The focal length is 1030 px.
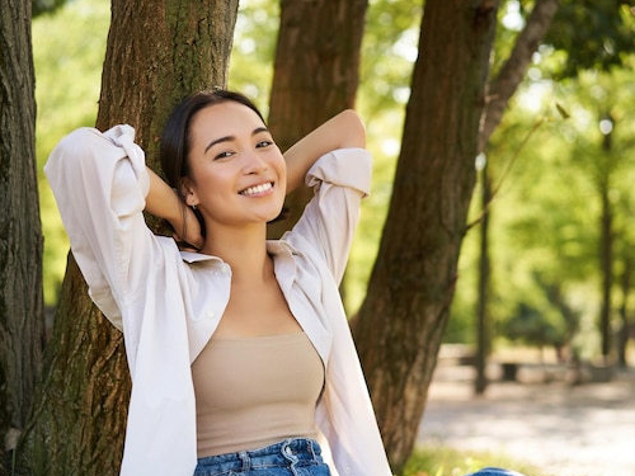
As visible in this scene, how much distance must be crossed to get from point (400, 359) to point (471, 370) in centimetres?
1736

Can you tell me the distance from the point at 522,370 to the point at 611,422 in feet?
34.9

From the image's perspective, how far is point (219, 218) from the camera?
3.00 metres

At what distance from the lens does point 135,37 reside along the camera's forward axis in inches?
141

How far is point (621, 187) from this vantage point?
21.6 meters

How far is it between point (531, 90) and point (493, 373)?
302 inches

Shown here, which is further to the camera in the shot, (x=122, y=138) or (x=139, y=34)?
(x=139, y=34)

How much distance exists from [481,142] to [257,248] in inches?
144

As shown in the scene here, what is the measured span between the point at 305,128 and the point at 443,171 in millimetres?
985

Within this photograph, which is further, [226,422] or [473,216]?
[473,216]

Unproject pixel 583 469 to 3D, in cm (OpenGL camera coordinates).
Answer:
(240, -209, -926)

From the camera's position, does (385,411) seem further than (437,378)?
No

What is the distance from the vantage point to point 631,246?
23726mm

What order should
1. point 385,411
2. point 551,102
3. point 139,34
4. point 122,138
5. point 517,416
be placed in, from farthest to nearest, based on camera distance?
point 551,102
point 517,416
point 385,411
point 139,34
point 122,138

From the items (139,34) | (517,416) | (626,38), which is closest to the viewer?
(139,34)

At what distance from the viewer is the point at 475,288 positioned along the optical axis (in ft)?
105

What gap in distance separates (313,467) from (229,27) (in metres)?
1.64

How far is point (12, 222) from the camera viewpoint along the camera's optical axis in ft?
13.3

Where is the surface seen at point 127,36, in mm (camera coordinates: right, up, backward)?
(-667, 709, -3617)

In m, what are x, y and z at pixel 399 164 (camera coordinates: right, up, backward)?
(0.51, 0.46, -6.45)

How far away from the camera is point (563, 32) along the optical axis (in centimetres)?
869

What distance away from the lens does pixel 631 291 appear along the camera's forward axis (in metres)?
26.9

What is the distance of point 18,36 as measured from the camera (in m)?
4.10
